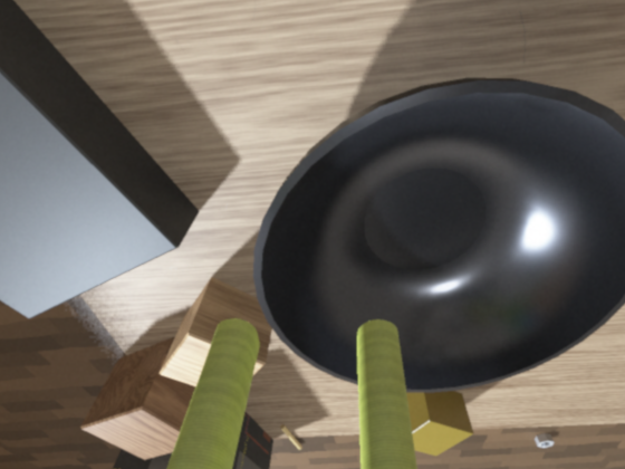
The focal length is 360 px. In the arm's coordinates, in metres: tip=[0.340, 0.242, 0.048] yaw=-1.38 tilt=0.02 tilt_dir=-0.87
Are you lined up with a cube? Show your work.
Cube: pixel (203, 327)
Going straight down, the gripper lands at: (318, 206)
Offset right in the image ≈ -0.058 m
Offset up in the image ≈ -0.056 m
Image right, in the arm's axes = (cos(yaw), sin(yaw)) = (cos(-1.38), sin(-1.38)) = (0.190, -0.982)
Image up, in the arm's axes = (-sin(yaw), cos(yaw)) = (0.982, 0.190)
Move = offset right · image right + offset up · image up = -0.058 · (0.190, -0.982) + (-0.056) · (0.982, 0.190) = (-0.066, 0.046) m
New position = tip + move = (0.340, 0.242) + (-0.066, 0.046) = (0.274, 0.288) m
Distance to move = √((-0.066)² + 0.046²) = 0.080 m
Lined up (within 0.02 m)? 0.080 ≥ 0.02, so no
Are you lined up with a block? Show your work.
Block: pixel (141, 404)
Going straight down, the gripper lands at: (318, 206)
Offset right in the image ≈ -0.101 m
Offset up in the image ≈ -0.106 m
Image right, in the arm's axes = (cos(yaw), sin(yaw)) = (cos(-1.38), sin(-1.38)) = (0.190, -0.982)
Image up, in the arm's axes = (-sin(yaw), cos(yaw)) = (0.982, 0.190)
Move = offset right · image right + offset up · image up = -0.101 · (0.190, -0.982) + (-0.106) · (0.982, 0.190) = (-0.123, 0.079) m
New position = tip + move = (0.340, 0.242) + (-0.123, 0.079) = (0.217, 0.321) m
Distance to move = √((-0.123)² + 0.079²) = 0.146 m
Lined up (within 0.02 m)? 0.146 ≥ 0.02, so no
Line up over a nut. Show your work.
Nut: pixel (544, 440)
Going straight down, the gripper lands at: (318, 206)
Offset right in the image ≈ 0.195 m
Offset up in the image ≈ -0.247 m
Image right, in the arm's axes = (cos(yaw), sin(yaw)) = (cos(-1.38), sin(-1.38)) = (0.190, -0.982)
Image up, in the arm's axes = (-sin(yaw), cos(yaw)) = (0.982, 0.190)
Move = offset right · image right + offset up · image up = 0.195 · (0.190, -0.982) + (-0.247) · (0.982, 0.190) = (-0.206, -0.238) m
New position = tip + move = (0.340, 0.242) + (-0.206, -0.238) = (0.134, 0.004) m
Distance to move = √((-0.206)² + (-0.238)²) = 0.315 m
Lined up to begin with (within 0.02 m)? 0.315 ≥ 0.02, so no
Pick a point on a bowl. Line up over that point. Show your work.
Bowl: pixel (461, 231)
Going straight down, the gripper lands at: (318, 206)
Offset right in the image ≈ 0.071 m
Offset up in the image ≈ -0.020 m
Image right, in the arm's axes = (cos(yaw), sin(yaw)) = (cos(-1.38), sin(-1.38)) = (0.190, -0.982)
Image up, in the arm's axes = (-sin(yaw), cos(yaw)) = (0.982, 0.190)
Move = offset right · image right + offset up · image up = 0.071 · (0.190, -0.982) + (-0.020) · (0.982, 0.190) = (-0.006, -0.074) m
New position = tip + move = (0.340, 0.242) + (-0.006, -0.074) = (0.334, 0.168) m
Distance to move = √((-0.006)² + (-0.074)²) = 0.074 m
Lined up to begin with (within 0.02 m)? 0.074 ≥ 0.02, so no
